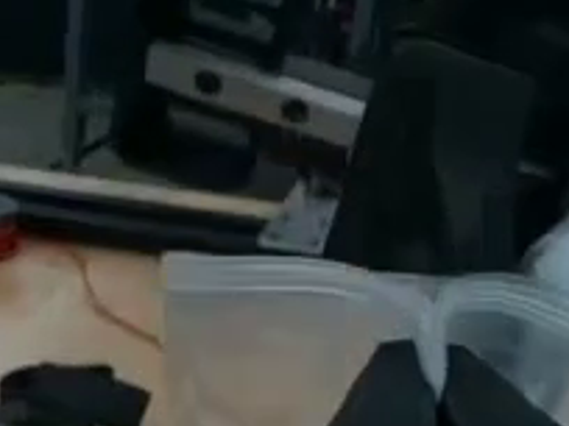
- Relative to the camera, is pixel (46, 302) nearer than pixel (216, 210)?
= yes
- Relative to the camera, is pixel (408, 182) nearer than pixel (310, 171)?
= yes
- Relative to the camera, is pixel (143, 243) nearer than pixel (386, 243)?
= no
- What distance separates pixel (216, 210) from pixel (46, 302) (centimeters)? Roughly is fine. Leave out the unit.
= 21
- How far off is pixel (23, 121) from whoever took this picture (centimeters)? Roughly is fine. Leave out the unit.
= 432
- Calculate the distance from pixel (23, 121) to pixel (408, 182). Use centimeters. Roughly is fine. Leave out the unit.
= 434
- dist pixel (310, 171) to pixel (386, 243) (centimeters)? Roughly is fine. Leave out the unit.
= 4
